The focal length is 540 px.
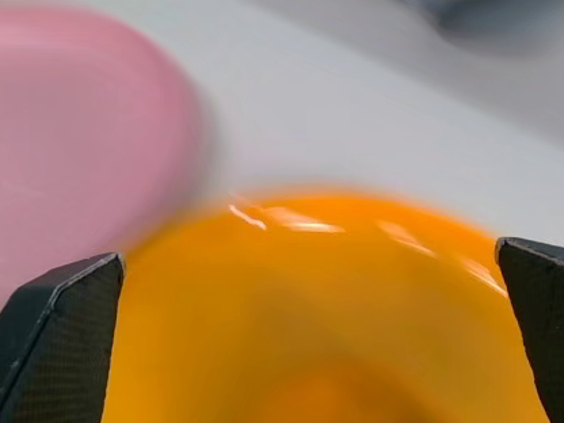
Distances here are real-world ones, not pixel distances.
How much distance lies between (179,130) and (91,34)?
0.300 ft

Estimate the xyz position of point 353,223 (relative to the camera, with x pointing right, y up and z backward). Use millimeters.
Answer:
(29, -5, -221)

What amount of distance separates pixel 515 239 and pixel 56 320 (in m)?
0.081

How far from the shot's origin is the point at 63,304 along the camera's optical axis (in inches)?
2.82

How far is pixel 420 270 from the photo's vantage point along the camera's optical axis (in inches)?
8.25

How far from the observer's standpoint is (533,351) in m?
0.091

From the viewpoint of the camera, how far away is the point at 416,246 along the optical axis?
21.6 centimetres

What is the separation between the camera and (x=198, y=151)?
25.2 cm

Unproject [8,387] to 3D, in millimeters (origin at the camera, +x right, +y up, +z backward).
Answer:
(-31, -20, -58)

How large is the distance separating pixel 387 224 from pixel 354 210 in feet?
0.047

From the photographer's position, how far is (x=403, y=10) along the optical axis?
37.4 centimetres

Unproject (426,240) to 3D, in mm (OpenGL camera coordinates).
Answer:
(57, -12, -216)

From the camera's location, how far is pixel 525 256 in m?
0.095

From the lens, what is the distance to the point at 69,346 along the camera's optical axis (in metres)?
0.072

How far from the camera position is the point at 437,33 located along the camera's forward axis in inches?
14.14

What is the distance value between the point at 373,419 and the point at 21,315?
0.401ft
